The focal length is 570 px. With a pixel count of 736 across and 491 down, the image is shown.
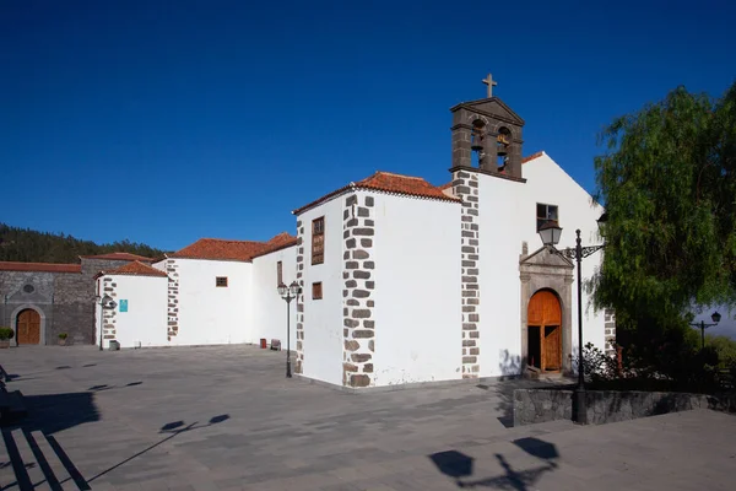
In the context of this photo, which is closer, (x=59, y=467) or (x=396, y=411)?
(x=59, y=467)

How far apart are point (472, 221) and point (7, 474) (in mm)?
10518

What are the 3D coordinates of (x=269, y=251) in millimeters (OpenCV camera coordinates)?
(-4170, 233, 24109)

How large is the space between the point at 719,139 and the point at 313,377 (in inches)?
371

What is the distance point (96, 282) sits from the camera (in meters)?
27.0

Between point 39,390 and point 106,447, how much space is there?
21.5 ft

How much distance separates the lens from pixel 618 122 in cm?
1109

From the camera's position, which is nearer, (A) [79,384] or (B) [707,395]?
(B) [707,395]

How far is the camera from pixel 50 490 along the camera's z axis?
5152mm

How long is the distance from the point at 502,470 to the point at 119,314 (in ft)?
71.5

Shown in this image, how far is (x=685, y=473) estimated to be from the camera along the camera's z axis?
519cm

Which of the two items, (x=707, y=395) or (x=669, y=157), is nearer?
(x=707, y=395)

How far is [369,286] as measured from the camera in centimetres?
1214

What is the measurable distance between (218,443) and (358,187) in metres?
6.31

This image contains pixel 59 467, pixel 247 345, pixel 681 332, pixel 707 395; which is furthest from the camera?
pixel 247 345

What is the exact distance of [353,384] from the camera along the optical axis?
38.9 ft

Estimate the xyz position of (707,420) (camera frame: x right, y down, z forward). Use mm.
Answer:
(4307, 2220, 7250)

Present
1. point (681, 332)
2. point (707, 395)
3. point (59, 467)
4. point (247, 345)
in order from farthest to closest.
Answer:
point (247, 345) → point (681, 332) → point (707, 395) → point (59, 467)

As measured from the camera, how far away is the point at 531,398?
8.84 m

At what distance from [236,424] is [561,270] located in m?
9.79

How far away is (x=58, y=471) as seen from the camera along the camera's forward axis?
19.5 ft

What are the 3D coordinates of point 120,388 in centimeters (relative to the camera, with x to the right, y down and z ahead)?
(-557, 322, 1288)

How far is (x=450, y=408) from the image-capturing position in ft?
33.3
